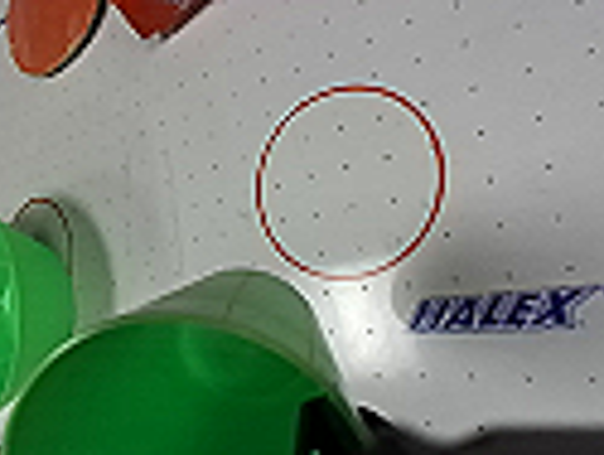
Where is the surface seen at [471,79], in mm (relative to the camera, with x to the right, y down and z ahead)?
(92, -81, 247)

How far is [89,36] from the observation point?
16.67 inches

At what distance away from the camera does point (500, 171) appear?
0.779 feet

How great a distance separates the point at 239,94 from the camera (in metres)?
0.326

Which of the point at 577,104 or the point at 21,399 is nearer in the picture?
the point at 21,399

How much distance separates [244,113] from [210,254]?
0.360ft

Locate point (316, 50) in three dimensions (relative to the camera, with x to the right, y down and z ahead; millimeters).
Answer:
(9, -119, 296)

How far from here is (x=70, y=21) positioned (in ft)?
1.390

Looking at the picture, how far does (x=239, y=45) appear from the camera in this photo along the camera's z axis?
1.078 ft

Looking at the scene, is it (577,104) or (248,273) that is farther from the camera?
(577,104)

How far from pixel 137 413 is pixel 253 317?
6.9 cm

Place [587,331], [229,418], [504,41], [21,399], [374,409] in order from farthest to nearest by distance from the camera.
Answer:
[374,409]
[504,41]
[587,331]
[229,418]
[21,399]

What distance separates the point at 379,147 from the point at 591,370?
156 millimetres

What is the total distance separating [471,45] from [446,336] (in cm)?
16.1

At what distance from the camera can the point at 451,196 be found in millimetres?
249

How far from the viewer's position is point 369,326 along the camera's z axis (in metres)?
0.269

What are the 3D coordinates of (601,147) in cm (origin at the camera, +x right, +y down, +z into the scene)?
(14.1, -3.8, 21.6)

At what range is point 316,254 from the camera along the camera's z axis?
0.948 ft

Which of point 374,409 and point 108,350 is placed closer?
point 108,350

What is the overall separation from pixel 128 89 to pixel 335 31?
0.685ft

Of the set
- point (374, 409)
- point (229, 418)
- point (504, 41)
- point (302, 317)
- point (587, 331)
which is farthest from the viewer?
point (374, 409)

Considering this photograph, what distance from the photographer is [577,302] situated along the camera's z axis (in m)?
0.218

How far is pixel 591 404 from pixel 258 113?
257 millimetres
